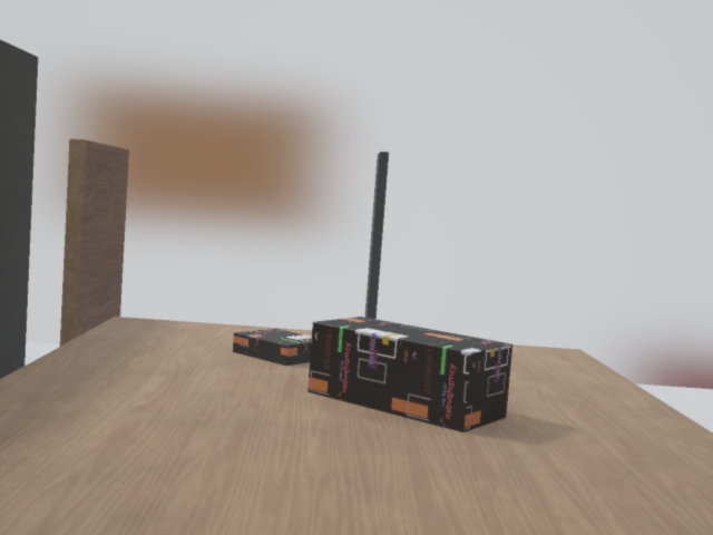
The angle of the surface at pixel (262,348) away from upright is 0 degrees.
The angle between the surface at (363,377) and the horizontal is 90 degrees.
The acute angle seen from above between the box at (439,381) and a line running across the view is 37 degrees.
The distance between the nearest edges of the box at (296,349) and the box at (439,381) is 9.6 centimeters.
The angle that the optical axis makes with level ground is 5 degrees.
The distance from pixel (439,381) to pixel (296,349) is 26.1 centimeters.
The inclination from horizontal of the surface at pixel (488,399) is 90 degrees.
